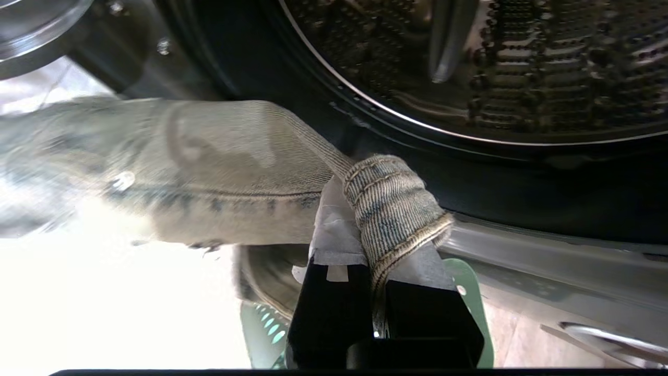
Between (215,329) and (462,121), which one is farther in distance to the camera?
(215,329)

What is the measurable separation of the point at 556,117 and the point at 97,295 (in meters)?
0.768

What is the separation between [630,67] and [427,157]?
242 millimetres

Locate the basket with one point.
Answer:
[261,329]

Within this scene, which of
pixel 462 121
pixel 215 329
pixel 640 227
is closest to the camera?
pixel 640 227

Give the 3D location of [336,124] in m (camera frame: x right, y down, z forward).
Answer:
(0.001, -0.080, 0.417)

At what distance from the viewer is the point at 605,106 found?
0.382 meters

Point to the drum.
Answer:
(496,63)

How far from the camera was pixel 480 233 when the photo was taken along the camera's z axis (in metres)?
0.434

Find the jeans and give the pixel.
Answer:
(183, 166)

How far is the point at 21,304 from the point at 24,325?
0.035m

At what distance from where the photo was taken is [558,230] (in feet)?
1.237

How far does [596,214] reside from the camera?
1.148ft

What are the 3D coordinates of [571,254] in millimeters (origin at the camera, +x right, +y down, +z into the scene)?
(280, 78, 398)

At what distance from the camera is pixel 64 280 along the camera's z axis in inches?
22.52

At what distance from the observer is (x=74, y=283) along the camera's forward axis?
22.80 inches

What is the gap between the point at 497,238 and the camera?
0.426 meters

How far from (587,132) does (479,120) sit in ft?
0.392

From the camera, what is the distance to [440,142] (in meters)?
0.440

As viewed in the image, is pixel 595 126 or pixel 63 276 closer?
pixel 595 126
